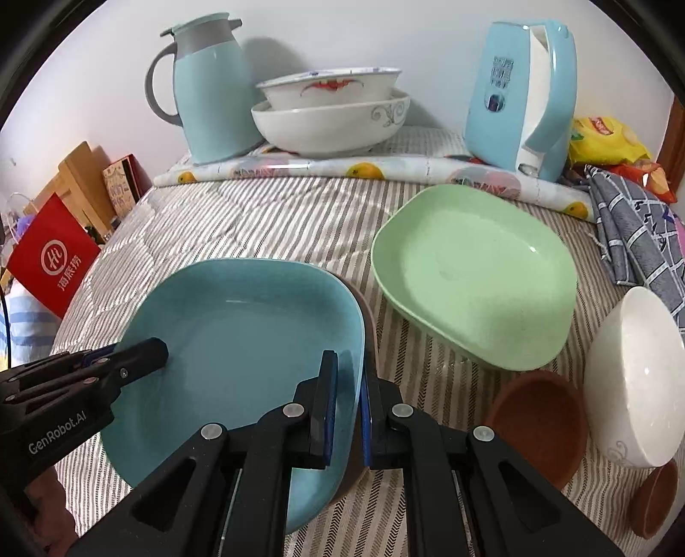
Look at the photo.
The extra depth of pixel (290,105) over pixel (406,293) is 0.045 m.
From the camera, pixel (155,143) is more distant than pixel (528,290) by 0.264 m.
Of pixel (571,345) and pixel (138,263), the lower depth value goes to pixel (571,345).
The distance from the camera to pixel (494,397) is 0.131 m.
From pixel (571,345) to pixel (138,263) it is 0.414 m.
